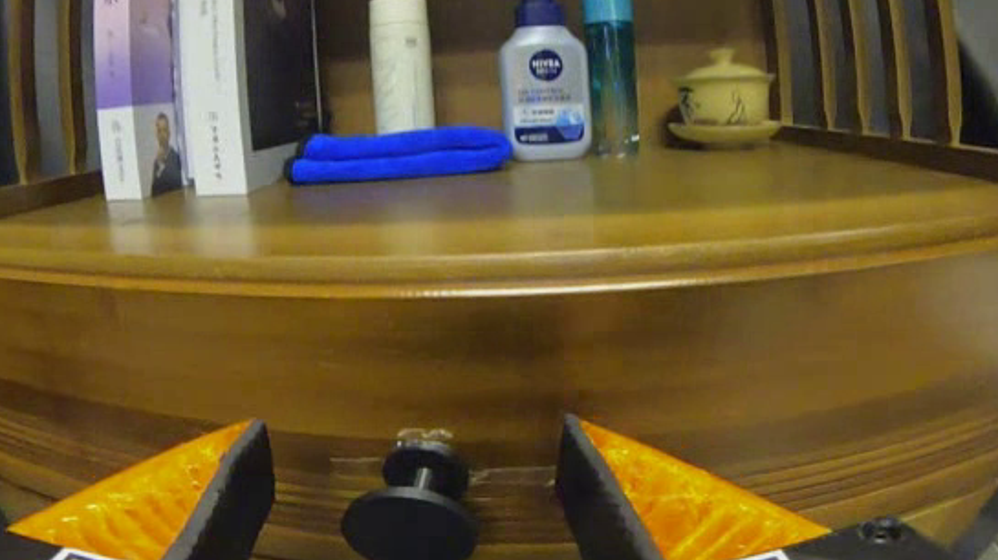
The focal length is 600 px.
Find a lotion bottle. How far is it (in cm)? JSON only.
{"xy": [546, 81], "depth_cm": 38.9}
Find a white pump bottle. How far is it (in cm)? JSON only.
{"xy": [400, 41], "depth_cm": 40.2}
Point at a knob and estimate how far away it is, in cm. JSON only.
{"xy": [411, 511], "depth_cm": 13.3}
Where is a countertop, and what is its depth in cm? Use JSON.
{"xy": [711, 215], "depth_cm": 19.8}
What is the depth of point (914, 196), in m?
0.193
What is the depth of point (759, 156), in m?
0.355
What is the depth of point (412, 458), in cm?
15.6
